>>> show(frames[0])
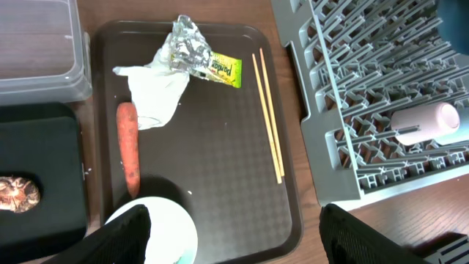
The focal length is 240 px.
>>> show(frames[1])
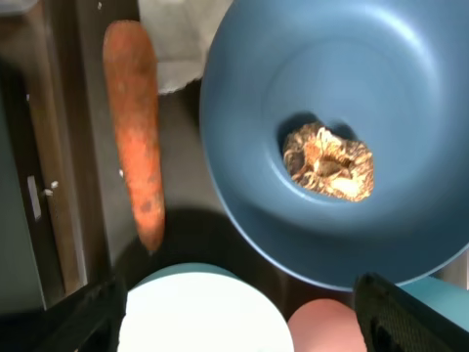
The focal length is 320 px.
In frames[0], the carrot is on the left.
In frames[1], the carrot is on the left.
